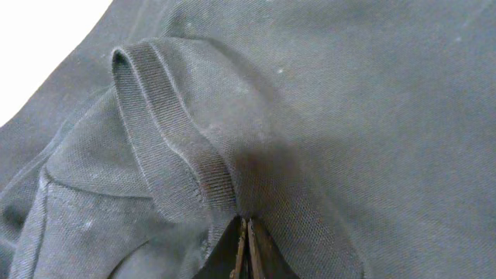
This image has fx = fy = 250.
Is the black fabric located at 291,112 within a radius of 0.2m around the gripper fingertips? -> Yes.
